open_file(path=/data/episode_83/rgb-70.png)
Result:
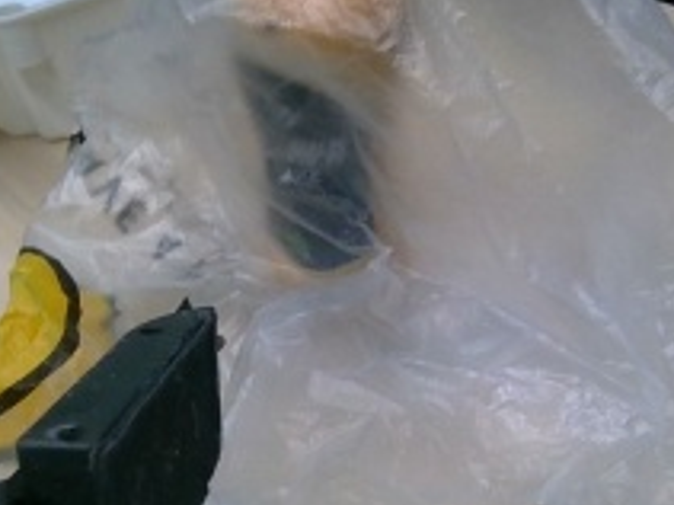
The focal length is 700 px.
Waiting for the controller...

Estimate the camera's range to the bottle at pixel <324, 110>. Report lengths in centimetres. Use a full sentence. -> The z-distance from the camera to the bottle at pixel <324, 110> is 22.9 cm.
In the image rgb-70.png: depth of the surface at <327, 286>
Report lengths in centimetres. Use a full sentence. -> The estimated depth of the surface at <327, 286> from the camera is 26.9 cm.
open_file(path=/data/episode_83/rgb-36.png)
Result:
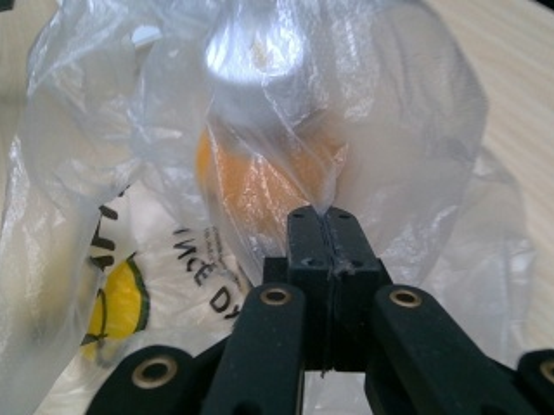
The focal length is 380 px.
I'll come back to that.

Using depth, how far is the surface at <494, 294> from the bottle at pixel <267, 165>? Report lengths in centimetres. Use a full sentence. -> The 3D distance between the surface at <494, 294> and the bottle at pixel <267, 165> comes to 16.8 cm.
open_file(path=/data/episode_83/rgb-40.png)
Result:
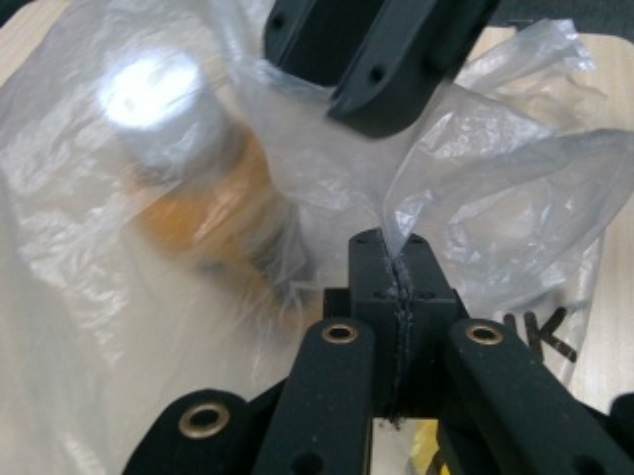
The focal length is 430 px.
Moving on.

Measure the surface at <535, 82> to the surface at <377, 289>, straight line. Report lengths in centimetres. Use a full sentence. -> The surface at <377, 289> lies at a distance from the surface at <535, 82> of about 28.1 cm.
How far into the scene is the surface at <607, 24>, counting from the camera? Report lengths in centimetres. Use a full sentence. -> The range from the camera to the surface at <607, 24> is 126.1 cm.
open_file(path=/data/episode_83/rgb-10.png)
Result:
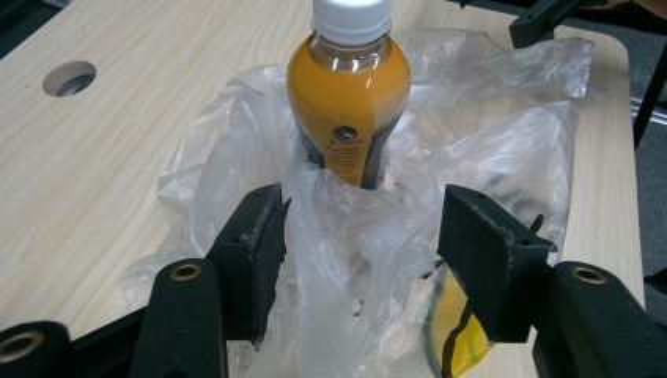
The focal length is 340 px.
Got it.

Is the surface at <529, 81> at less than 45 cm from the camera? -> Yes.
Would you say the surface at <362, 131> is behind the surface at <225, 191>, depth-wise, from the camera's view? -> No.
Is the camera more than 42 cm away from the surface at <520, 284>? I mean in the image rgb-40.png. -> No.
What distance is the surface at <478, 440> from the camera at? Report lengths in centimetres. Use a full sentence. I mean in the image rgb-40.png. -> The photo places the surface at <478, 440> at a depth of 6.7 cm.
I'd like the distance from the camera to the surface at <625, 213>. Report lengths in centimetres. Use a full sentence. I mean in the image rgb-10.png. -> The depth of the surface at <625, 213> is 26.2 cm.
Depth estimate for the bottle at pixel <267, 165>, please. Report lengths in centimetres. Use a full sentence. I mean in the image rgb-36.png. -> Measured from the camera, the bottle at pixel <267, 165> is 12.9 cm away.
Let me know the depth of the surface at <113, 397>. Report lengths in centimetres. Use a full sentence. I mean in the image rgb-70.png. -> The surface at <113, 397> has a depth from the camera of 7.5 cm.
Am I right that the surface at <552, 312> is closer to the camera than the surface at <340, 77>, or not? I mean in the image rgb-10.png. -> Yes.
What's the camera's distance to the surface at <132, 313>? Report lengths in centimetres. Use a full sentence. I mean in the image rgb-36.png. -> The estimated depth of the surface at <132, 313> from the camera is 23.2 cm.
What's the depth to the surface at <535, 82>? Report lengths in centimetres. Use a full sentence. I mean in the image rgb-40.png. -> The camera is separated from the surface at <535, 82> by 29.5 cm.
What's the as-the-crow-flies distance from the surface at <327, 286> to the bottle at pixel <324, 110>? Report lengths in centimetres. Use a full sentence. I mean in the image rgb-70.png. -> Between the surface at <327, 286> and the bottle at pixel <324, 110>, the distance is 7.1 cm.
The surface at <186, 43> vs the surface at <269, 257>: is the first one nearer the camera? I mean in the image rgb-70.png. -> Yes.
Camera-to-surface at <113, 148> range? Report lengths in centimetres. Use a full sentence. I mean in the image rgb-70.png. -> The range from the camera to the surface at <113, 148> is 27.4 cm.
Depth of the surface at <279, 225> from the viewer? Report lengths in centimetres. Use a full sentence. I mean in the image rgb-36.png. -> The estimated depth of the surface at <279, 225> from the camera is 12.5 cm.
